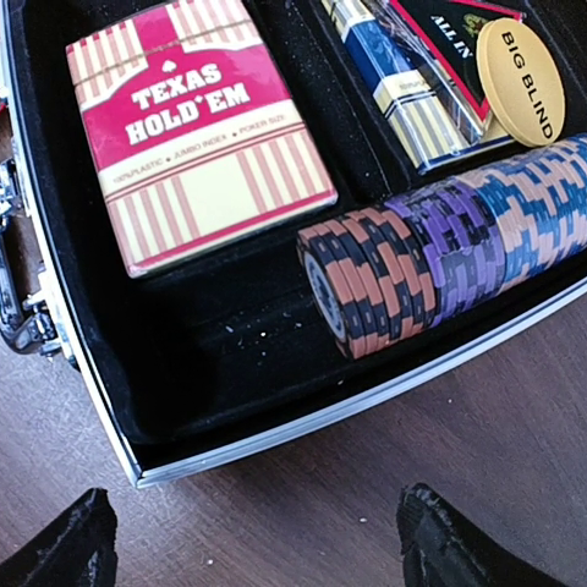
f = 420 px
[request] With depth held fixed, what translation aligns the gripper with the yellow disc at column 519, row 72?
[reply] right: 0.088 m and up: 0.111 m
[request] Please estimate how far the yellow disc at column 519, row 72 lies ahead of the gripper tips along its pointing axis.
[reply] 0.064 m
